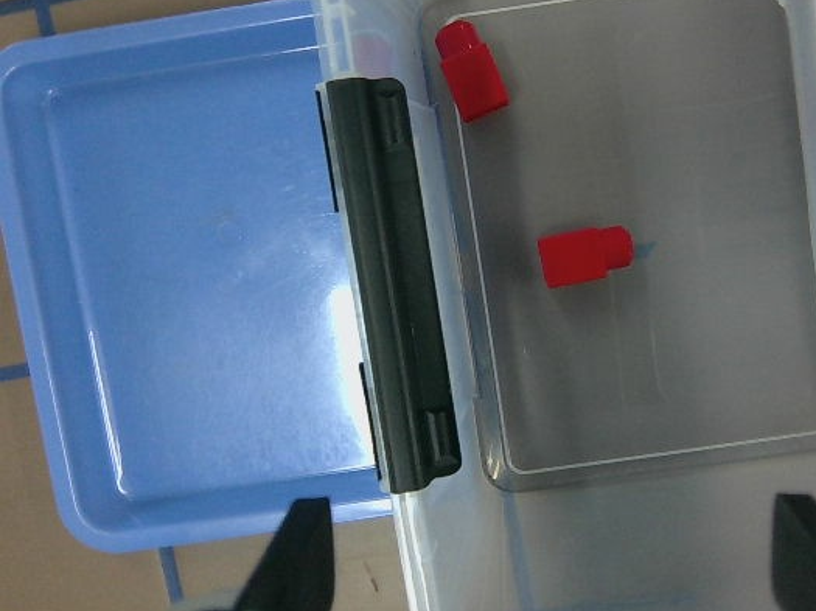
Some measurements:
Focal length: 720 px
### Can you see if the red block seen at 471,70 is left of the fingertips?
yes

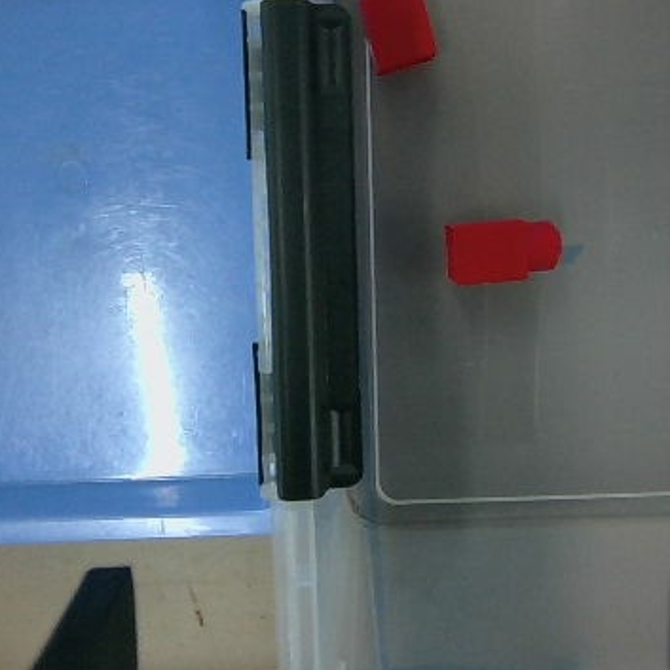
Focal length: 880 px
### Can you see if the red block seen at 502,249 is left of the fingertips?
no

